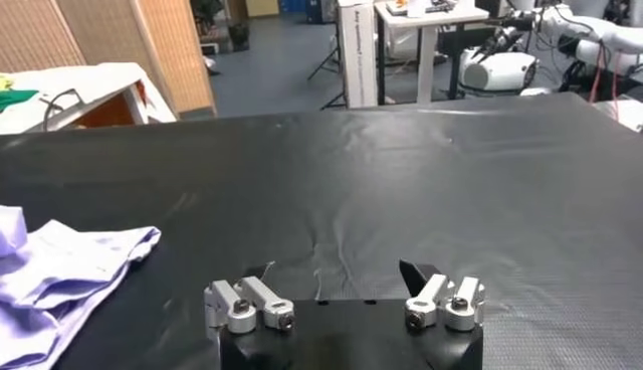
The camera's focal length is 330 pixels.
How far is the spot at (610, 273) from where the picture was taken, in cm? 28.3 cm
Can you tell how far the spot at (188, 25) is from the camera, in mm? 2396 mm
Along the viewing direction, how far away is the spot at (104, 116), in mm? 1323 mm
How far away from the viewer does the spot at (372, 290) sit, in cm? 29.4 cm
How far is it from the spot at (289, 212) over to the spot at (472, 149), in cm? 27.2 cm
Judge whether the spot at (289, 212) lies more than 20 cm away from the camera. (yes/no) yes
